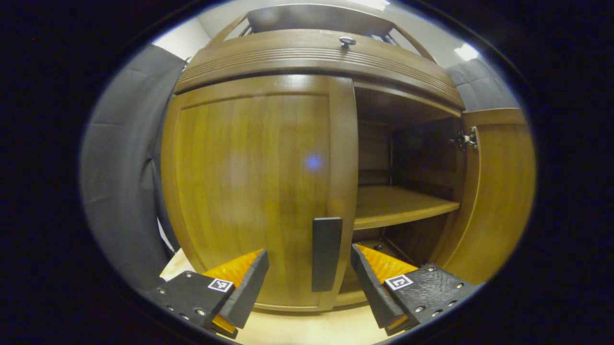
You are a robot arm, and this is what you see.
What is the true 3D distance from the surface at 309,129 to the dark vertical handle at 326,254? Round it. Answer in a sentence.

The actual distance between the surface at 309,129 and the dark vertical handle at 326,254 is close to 17 centimetres.

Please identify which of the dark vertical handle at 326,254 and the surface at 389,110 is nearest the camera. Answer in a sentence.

Looking at the dark vertical handle at 326,254 and the surface at 389,110, the camera sits closer to the dark vertical handle at 326,254.

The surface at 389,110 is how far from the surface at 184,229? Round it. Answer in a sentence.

The distance from the surface at 184,229 to the surface at 389,110 is 49 centimetres.

